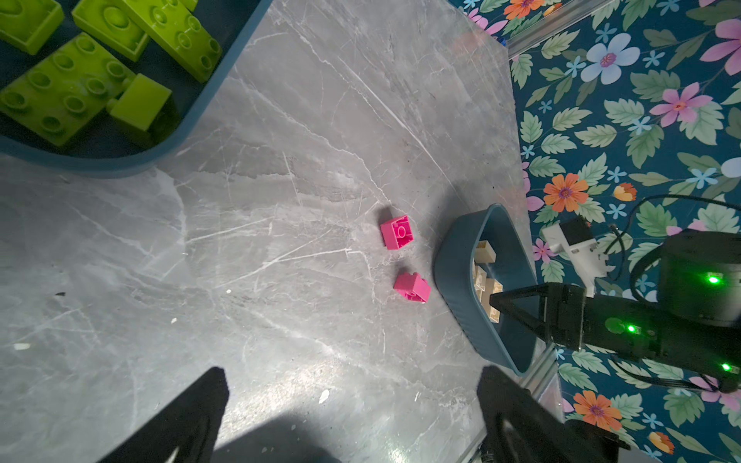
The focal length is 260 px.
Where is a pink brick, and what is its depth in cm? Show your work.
Location: (413, 286)
Opposite edges: (397, 278), (430, 294)
Size in the image = √((430 − 397)² + (294 − 278)²) = 37 px
Actual size ≈ 4.4 cm
Distance = focal length × actual size / size in the image = 260 × 4.4 / 37 = 30.9 cm
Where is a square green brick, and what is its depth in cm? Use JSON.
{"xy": [98, 16], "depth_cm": 16.4}
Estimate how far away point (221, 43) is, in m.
0.217
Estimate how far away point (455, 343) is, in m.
0.403
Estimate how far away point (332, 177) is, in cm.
28.4
